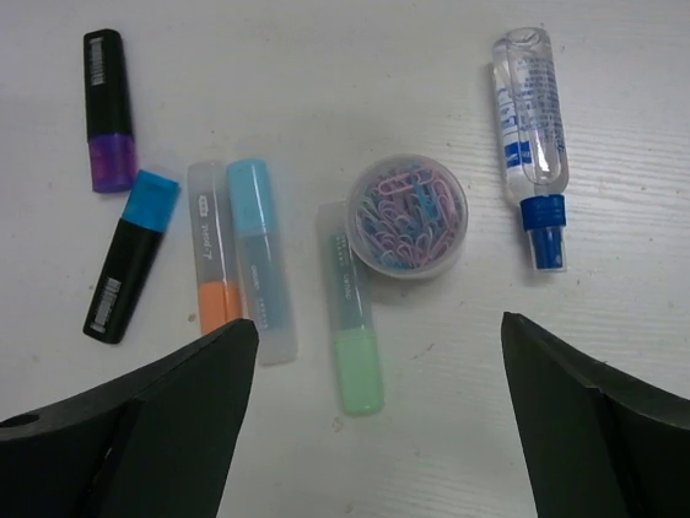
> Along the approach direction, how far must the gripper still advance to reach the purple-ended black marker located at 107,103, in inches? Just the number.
7.2
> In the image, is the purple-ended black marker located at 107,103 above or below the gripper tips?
above
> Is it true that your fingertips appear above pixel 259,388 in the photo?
yes
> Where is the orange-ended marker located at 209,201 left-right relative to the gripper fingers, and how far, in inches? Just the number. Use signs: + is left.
+4.0
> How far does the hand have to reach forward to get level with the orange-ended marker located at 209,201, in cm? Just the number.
12.9
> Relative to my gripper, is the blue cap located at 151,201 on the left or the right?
left
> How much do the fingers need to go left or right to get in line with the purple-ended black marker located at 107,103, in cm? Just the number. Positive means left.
+17.0
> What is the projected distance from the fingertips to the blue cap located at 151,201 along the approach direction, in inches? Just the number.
5.1
